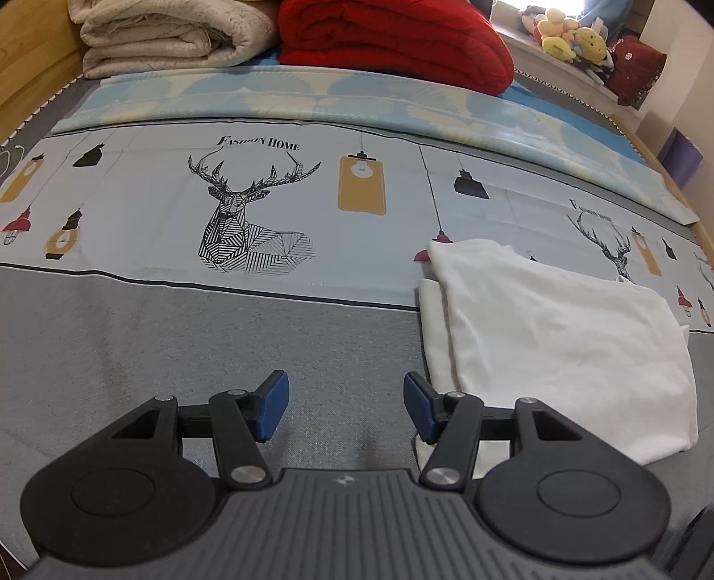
1. The red blanket @ x=393, y=40 vs the bedsheet @ x=250, y=214, which is nearer the lens?
That would be the bedsheet.
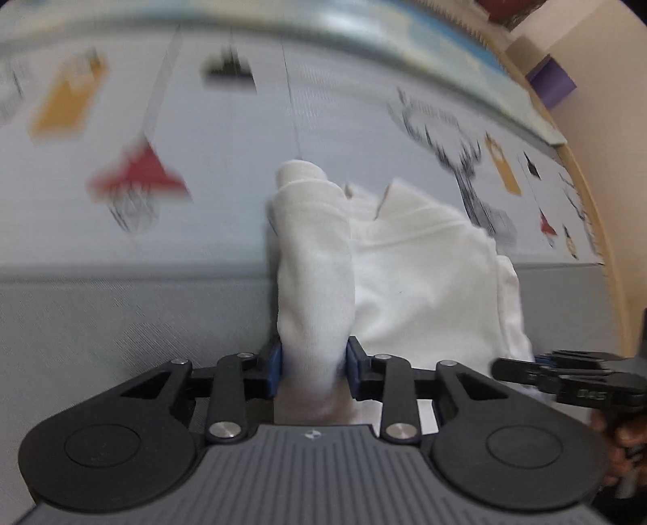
2. Pixel x=321, y=207 vs pixel x=178, y=148, which is nearer the lens?
That would be pixel x=321, y=207.
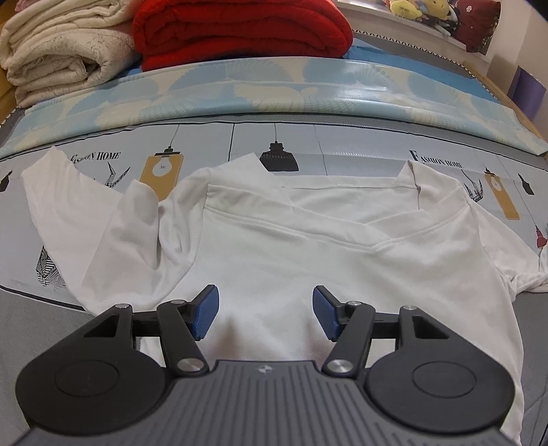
3. The red blanket @ x=239, y=31 vs the printed grey bed sheet @ x=308, y=144, which is nearer the lens?
That would be the printed grey bed sheet.
